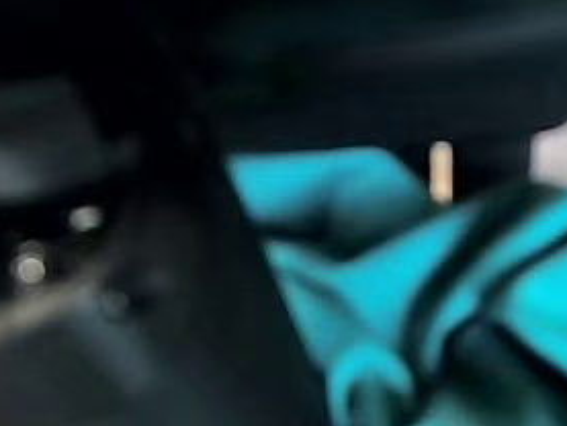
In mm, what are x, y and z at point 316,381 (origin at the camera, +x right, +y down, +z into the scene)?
(4, 21, 77)

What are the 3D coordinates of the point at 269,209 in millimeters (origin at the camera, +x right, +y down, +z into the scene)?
(-2, 0, 124)

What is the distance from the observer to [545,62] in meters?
0.059

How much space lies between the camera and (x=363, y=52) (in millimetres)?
58

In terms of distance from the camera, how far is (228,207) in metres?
0.064

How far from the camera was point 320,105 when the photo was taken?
0.221ft

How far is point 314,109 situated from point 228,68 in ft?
0.040

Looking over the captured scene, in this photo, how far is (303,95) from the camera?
6.5cm

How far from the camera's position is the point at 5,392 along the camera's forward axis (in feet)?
0.182

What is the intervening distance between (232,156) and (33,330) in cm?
3.6

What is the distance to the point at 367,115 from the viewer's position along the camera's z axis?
7.0 centimetres

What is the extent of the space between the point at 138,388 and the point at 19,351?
0.010 m

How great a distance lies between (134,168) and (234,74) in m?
0.013

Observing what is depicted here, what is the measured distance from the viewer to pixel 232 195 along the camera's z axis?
2.59 inches

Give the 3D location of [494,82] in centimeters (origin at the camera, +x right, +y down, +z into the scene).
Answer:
(2.2, -1.4, 6.2)

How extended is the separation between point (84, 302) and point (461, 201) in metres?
0.068

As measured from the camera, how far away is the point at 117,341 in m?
0.055
